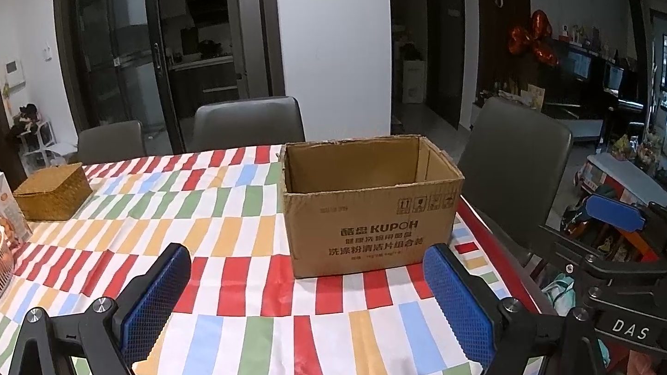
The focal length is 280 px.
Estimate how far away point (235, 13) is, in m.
1.538
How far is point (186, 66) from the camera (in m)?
3.290
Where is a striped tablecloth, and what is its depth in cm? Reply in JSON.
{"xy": [241, 312], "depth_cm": 34.3}
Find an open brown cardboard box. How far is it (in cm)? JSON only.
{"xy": [369, 220], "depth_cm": 34.0}
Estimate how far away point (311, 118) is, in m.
1.602
